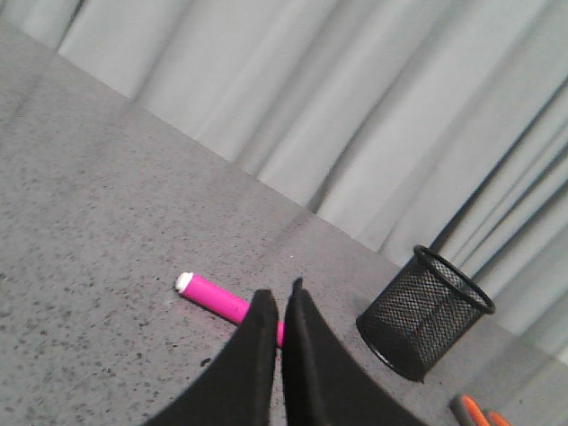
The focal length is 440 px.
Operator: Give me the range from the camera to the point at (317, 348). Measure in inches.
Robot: 3.3 in.
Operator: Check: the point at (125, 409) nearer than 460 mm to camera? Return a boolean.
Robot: True
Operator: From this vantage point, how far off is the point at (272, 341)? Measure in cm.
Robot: 8.7 cm.
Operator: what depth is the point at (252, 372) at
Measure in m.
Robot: 0.075 m.
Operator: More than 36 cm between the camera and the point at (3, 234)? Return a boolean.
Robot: False
